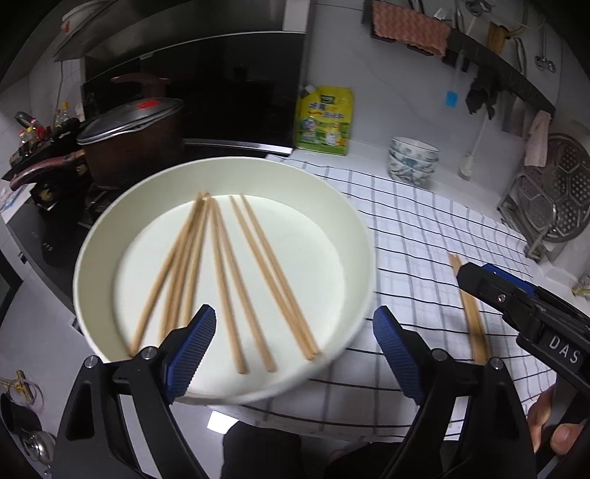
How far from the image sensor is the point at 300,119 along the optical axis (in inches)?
19.18

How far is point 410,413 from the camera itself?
0.15m

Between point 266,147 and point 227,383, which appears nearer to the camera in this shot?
point 227,383

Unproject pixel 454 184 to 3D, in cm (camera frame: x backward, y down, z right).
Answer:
(-50.6, -17.7, 45.3)

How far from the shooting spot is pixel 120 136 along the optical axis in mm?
200

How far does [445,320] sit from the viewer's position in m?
0.23

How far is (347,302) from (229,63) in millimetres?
532

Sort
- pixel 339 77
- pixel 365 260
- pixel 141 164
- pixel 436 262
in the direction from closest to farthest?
pixel 365 260 → pixel 141 164 → pixel 436 262 → pixel 339 77

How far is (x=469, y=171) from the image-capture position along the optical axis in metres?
0.46

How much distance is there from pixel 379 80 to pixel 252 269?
1.678 ft

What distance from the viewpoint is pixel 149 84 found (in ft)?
0.80

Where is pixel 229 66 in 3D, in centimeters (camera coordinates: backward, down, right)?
(-37.3, -40.9, -14.8)

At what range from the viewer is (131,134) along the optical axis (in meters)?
0.21

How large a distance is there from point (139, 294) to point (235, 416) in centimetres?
14.9

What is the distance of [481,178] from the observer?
18.49 inches

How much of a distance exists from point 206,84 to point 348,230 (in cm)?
49.5

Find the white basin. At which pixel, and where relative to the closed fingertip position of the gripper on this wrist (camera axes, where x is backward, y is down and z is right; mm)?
(354, 235), offset (-92, -46, 60)

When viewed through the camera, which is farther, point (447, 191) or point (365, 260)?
point (447, 191)
